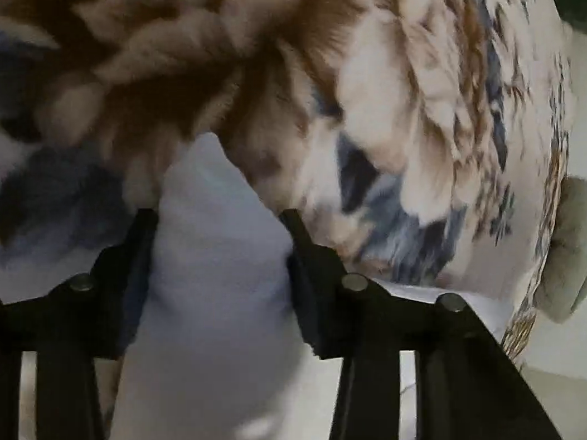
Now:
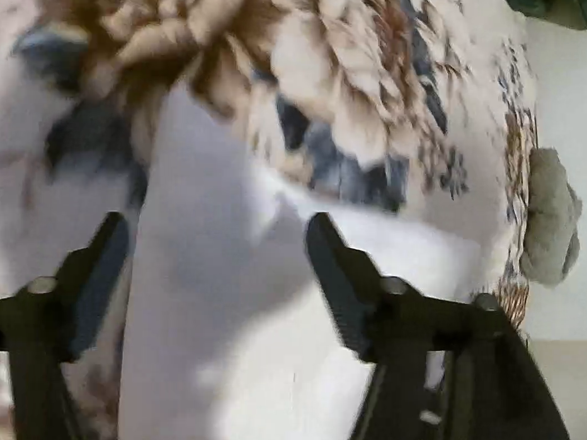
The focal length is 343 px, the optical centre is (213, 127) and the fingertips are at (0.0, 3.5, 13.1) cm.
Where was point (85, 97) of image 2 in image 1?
[47, 141]
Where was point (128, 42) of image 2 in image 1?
[122, 47]
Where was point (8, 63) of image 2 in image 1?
out of view
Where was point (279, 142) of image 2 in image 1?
[333, 202]
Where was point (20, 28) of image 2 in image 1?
out of view
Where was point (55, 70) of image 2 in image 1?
out of view
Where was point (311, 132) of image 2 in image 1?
[376, 188]
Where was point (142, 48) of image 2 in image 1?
[145, 57]
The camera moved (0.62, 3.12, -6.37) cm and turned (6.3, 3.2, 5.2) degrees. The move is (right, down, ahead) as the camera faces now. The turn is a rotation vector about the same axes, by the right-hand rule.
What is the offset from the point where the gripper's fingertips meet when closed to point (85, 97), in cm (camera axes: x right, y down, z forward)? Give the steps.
Match in image 1: (47, 141)
Lens distortion: noticeable, but triangulation still works here
With the camera's turn undone = (47, 141) rotated by (-6.3, -3.2, -5.2) degrees = (24, 197)
Parallax in y = 197 - 97 = 100 px
Pixels from centre = 197 - 127 = 70 px
Depth = (focal length * move down - pixels from centre * move ahead) / parallax = (343 * 3.12 - 70 * (-6.37)) / 100 = (1070.16 - (-445.9)) / 100 = 1516.06 / 100 = 15.2 cm
Right of the camera: about -6.0 cm
Down from the camera: about -1.4 cm
From the fingertips = (right, down, depth) - fingertips = (-6.0, -1.4, 15.2) - (0.0, 3.5, 13.1) = (-6.0, -4.9, 2.1) cm
If I closed now, would that point be between the fingertips? no
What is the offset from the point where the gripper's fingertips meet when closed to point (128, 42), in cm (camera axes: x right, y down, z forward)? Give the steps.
Match in image 1: (122, 47)
Lens distortion: small
With the camera's turn undone = (122, 47) rotated by (-6.3, -3.2, -5.2) degrees = (98, 94)
Parallax in y = 94 - 42 = 52 px
Pixels from centre = 94 - 127 = -33 px
Depth = (focal length * move down - pixels from centre * move ahead) / parallax = (343 * 3.12 - (-33) * (-6.37)) / 52 = (1070.16 - 210.21) / 52 = 859.95 / 52 = 16.5 cm
Right of the camera: about -4.3 cm
Down from the camera: about -4.3 cm
From the fingertips = (right, down, depth) - fingertips = (-4.3, -4.3, 16.5) - (0.0, 3.5, 13.1) = (-4.3, -7.8, 3.4) cm
If I closed now, would that point be between the fingertips? no
